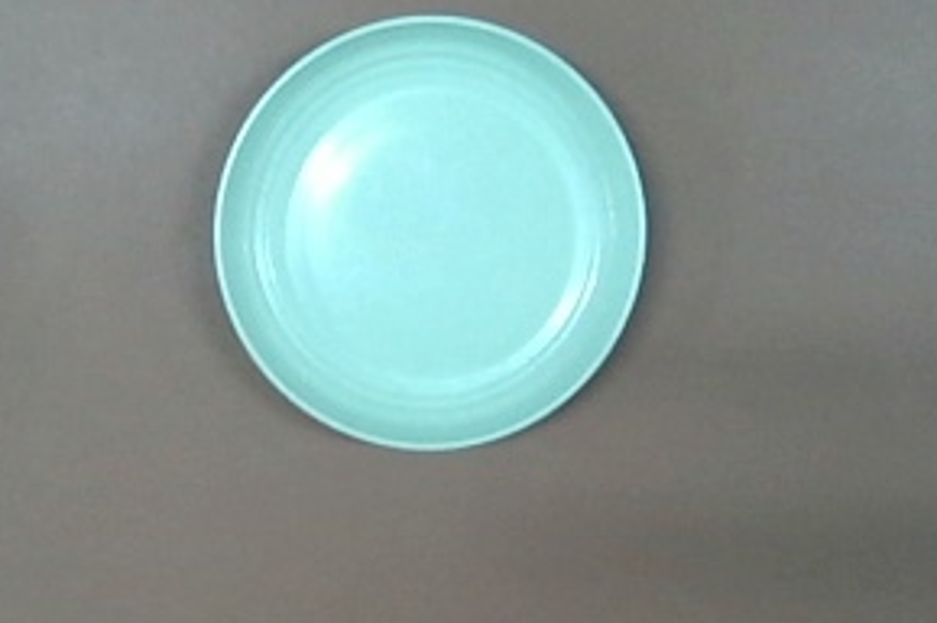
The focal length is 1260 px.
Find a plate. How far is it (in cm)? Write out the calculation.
Pixel: (429, 232)
Endpoints: (429, 17), (429, 449)
Apparent size = 449 - 17 = 432 px
True size: about 19.9 cm
Depth = focal length * true size / apparent size = 1260 * 19.9 / 432 = 58.0 cm
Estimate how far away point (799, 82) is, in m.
0.586
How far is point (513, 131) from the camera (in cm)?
59.0
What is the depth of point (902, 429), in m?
0.609
